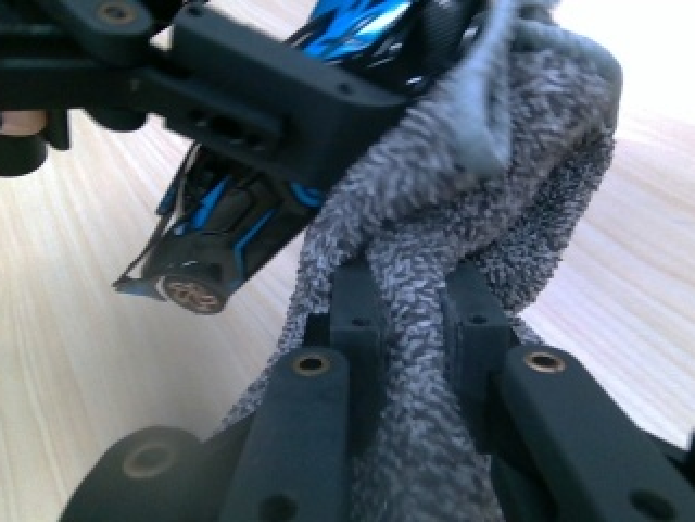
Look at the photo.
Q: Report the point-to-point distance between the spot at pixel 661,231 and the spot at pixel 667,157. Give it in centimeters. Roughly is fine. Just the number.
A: 5
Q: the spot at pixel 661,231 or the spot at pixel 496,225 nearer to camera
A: spot at pixel 496,225
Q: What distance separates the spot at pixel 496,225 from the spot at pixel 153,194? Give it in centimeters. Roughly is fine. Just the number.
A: 30
